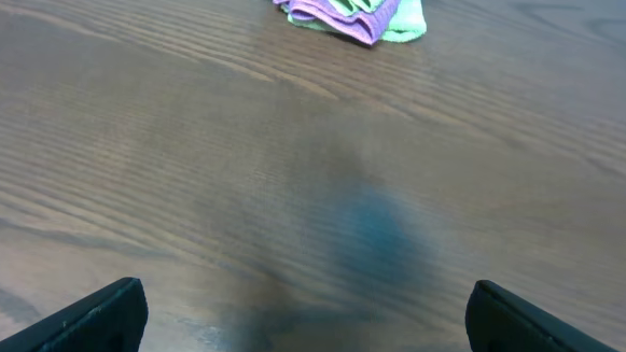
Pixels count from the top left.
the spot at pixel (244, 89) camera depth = 32.0 cm.
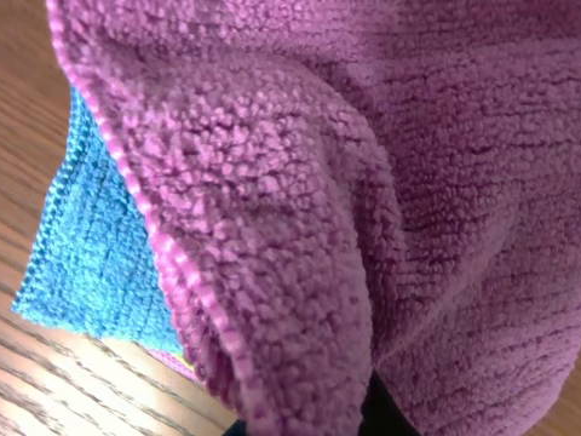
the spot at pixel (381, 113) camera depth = 13.1 cm.
